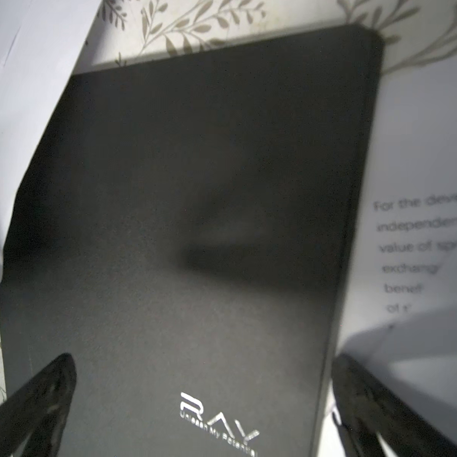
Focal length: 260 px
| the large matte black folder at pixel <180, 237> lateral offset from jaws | 1.1 cm left |
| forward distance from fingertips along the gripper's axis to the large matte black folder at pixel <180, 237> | 4.7 cm |
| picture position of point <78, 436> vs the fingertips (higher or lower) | lower |
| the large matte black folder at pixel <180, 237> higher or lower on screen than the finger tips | higher |
